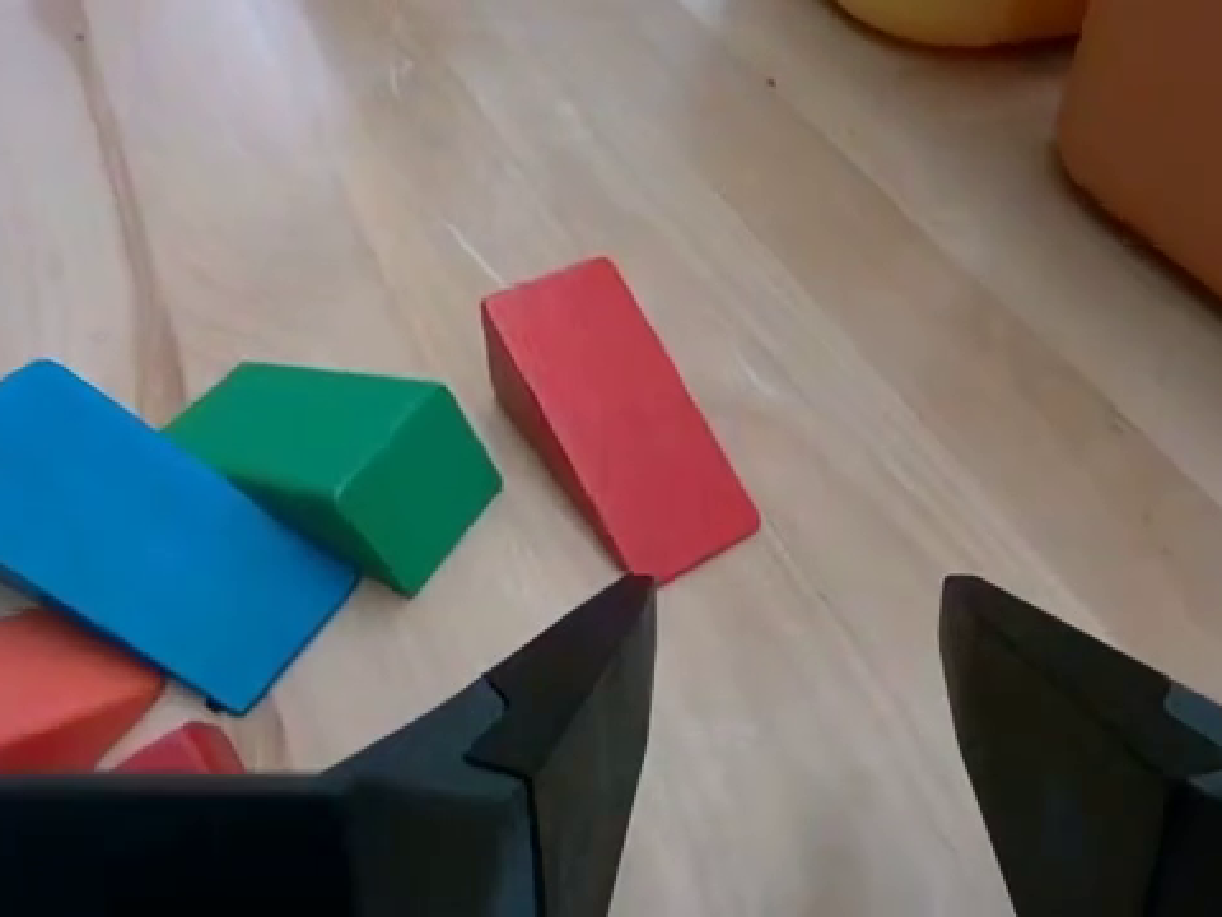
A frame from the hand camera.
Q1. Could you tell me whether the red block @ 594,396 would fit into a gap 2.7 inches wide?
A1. yes

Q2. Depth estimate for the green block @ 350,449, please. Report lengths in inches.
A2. around 5 inches

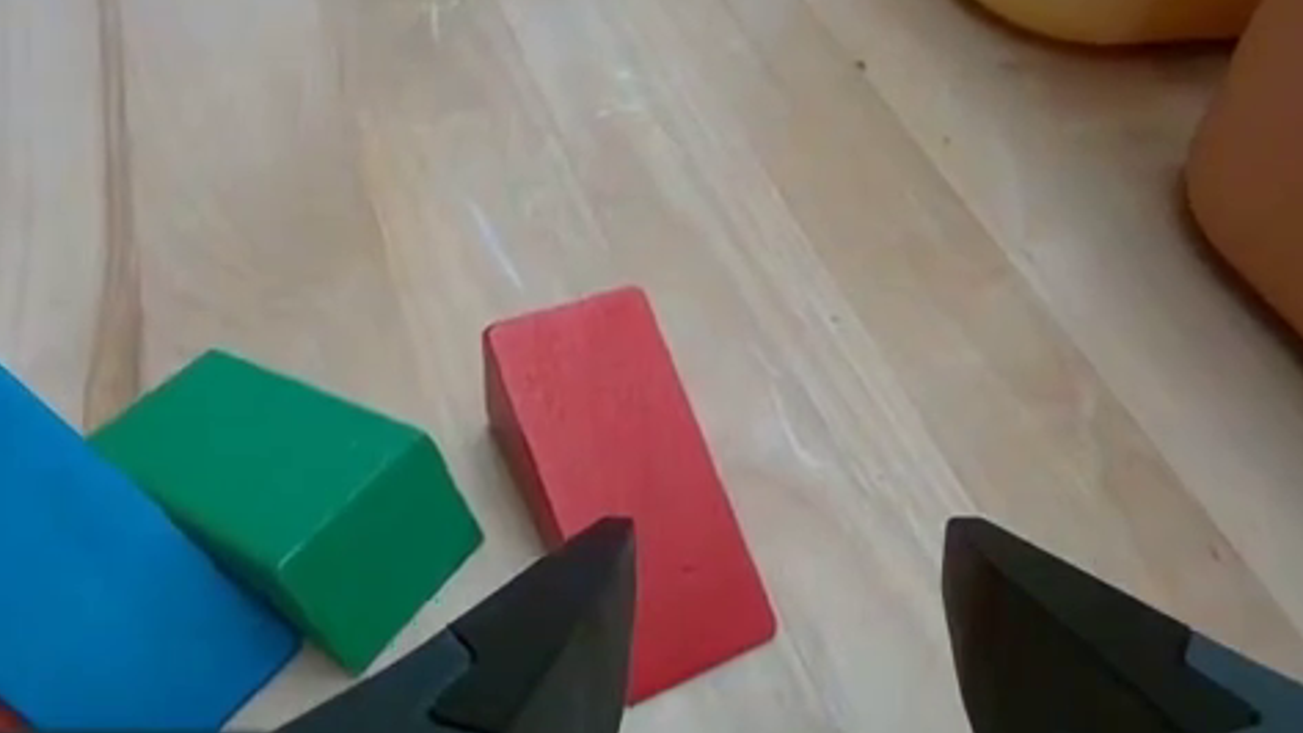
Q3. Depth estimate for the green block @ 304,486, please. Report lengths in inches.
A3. around 5 inches

